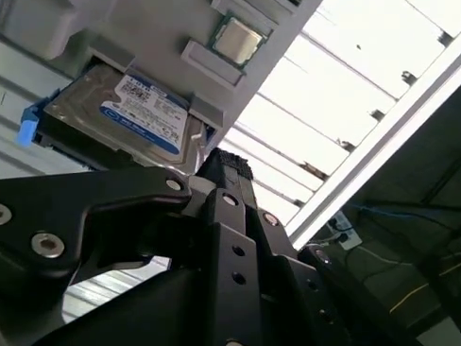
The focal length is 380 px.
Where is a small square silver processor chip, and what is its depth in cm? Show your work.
Location: (237, 42)
Edge pixels: (219, 30), (254, 53)
Size in pixels = sqrt((254 - 219)**2 + (53 - 30)**2) = 42 px
True size ~ 3.4 cm
Depth = focal length * true size / size in pixels = 380 * 3.4 / 42 = 30.8 cm
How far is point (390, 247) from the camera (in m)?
1.449
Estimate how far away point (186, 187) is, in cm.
11.4
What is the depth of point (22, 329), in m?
0.066
